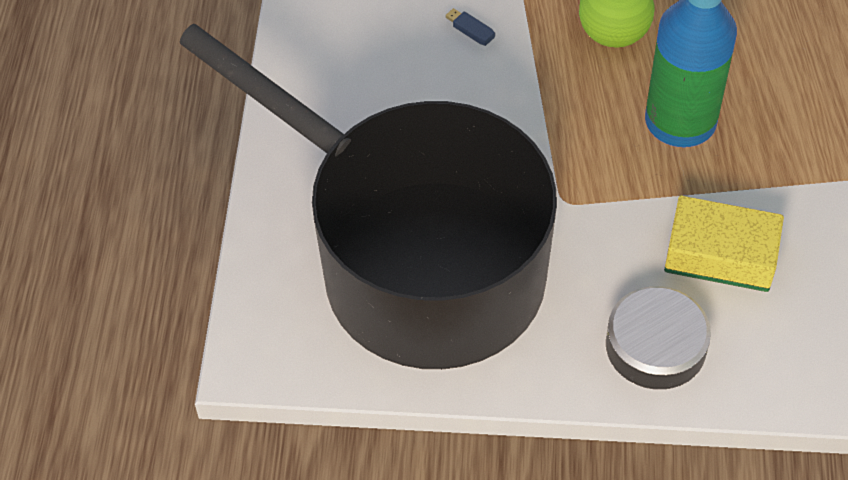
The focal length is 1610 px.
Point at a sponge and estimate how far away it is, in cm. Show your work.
Location: (724, 243)
Opposite edges: (671, 233), (777, 254)
Span in pixels = √((777 - 671)² + (254 - 233)²) = 108 px
True span ≈ 9.1 cm
Distance = focal length · true span / span in pixels = 1610 · 9.1 / 108 = 135.7 cm
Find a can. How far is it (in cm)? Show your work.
Location: (657, 338)
Opposite edges: (607, 329), (708, 346)
Span in pixels = √((708 - 607)² + (346 - 329)²) = 102 px
True span ≈ 8.4 cm
Distance = focal length · true span / span in pixels = 1610 · 8.4 / 102 = 132.6 cm
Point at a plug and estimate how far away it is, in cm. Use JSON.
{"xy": [471, 26], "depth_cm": 155.5}
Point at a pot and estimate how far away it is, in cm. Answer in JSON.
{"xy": [420, 221], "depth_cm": 143.5}
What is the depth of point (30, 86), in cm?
236.2
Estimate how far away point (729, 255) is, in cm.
137.1
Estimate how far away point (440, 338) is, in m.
1.310
